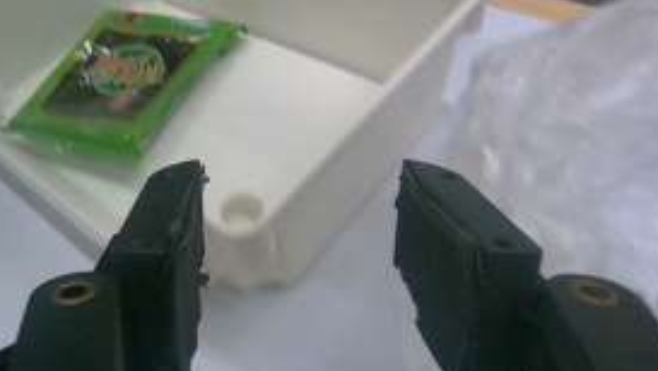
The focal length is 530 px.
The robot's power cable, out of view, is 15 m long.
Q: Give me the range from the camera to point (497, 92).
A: 18.2 cm
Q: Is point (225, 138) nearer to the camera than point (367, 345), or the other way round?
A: Point (367, 345)
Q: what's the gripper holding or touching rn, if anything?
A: nothing, it's empty
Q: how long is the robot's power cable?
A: 15 m
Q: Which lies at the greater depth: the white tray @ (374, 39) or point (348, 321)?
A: The white tray @ (374, 39)
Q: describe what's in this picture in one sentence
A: A black two-jaw gripper is in front of a white plastic tray with a shiny green packet in it, with crumpled clear plastic off to the right.
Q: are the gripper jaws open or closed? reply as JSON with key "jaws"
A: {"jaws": "open"}
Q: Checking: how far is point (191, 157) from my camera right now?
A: 31.4 cm
